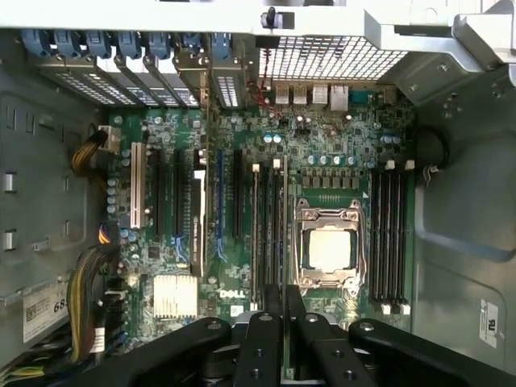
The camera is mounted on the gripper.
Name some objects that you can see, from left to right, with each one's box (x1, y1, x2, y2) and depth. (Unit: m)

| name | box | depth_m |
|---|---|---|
| blue plastic latch | [22, 29, 52, 57] | 0.204 |
| blue plastic latch | [54, 30, 82, 59] | 0.206 |
| blue plastic latch | [86, 31, 112, 59] | 0.205 |
| green computer motherboard | [108, 92, 414, 350] | 0.262 |
| blue plastic latch | [118, 31, 142, 60] | 0.205 |
| white PCI slot | [130, 143, 146, 229] | 0.315 |
| blue plastic latch | [148, 32, 171, 60] | 0.205 |
| black RAM slot | [152, 150, 167, 236] | 0.323 |
| black RAM slot | [173, 149, 184, 236] | 0.326 |
| blue plastic latch | [181, 32, 202, 55] | 0.213 |
| blue plastic latch | [211, 33, 231, 60] | 0.205 |
| black RAM slot | [233, 149, 244, 238] | 0.329 |
| black RAM slot | [252, 166, 264, 304] | 0.330 |
| black RAM slot | [259, 168, 271, 283] | 0.329 |
| black RAM slot | [268, 169, 282, 284] | 0.330 |
| black RAM slot | [369, 171, 380, 301] | 0.333 |
| black RAM slot | [379, 174, 389, 300] | 0.333 |
| black RAM slot | [388, 173, 400, 301] | 0.333 |
| black RAM slot | [397, 173, 407, 302] | 0.334 |

